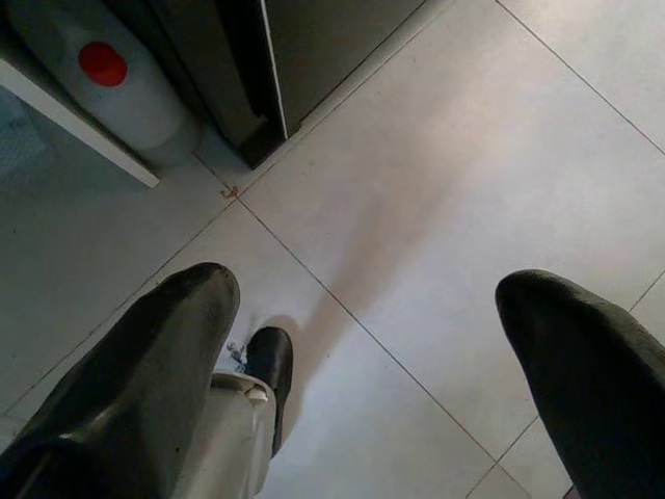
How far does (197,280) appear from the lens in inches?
3.33

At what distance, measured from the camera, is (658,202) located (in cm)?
72.6

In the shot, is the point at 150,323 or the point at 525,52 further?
the point at 525,52

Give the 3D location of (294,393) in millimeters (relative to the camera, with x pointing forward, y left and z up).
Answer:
(651, 61, -229)

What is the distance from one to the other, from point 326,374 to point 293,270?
0.17m

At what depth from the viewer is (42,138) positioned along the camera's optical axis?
0.69m

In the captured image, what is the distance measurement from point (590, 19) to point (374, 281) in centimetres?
64.0

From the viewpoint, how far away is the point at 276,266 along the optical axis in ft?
2.21

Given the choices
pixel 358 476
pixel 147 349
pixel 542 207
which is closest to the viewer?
pixel 147 349

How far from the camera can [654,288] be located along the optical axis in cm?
70.4

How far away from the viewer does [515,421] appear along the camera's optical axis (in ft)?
2.17

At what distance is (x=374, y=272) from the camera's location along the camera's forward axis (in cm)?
67.9

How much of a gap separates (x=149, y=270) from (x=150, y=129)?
0.23 metres

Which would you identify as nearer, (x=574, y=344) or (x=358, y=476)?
(x=574, y=344)

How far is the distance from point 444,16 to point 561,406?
0.82 metres

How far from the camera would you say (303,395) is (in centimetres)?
65.0

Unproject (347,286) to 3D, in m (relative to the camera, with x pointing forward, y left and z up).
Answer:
(0.675, -0.022, -0.064)
